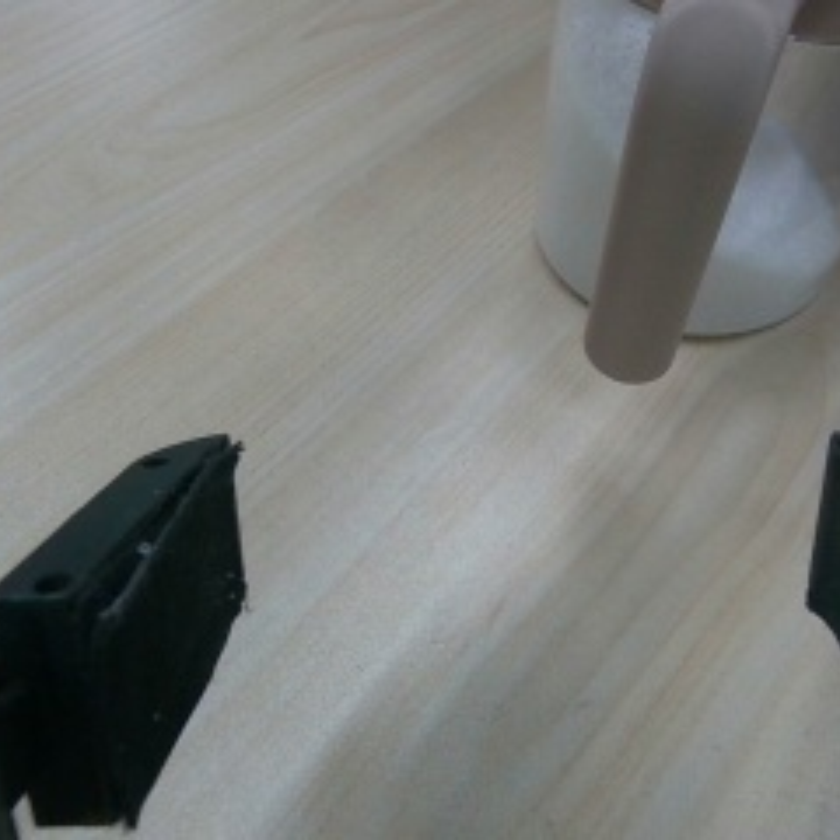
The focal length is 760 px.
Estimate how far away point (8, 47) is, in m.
0.261
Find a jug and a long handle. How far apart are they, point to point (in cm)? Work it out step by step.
Jug: pixel (733, 106), depth ≈ 10.9 cm
Long handle: pixel (719, 40), depth ≈ 10.5 cm
Gap across the image ≈ 0.8 cm
Depth gap = 10.9 - 10.5 = 0.4 cm
Distance = √(gap across the image² + depth gap²) = √(0.8² + 0.4²) = 0.9 cm
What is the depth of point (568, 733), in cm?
13.5
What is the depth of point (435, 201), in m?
0.217
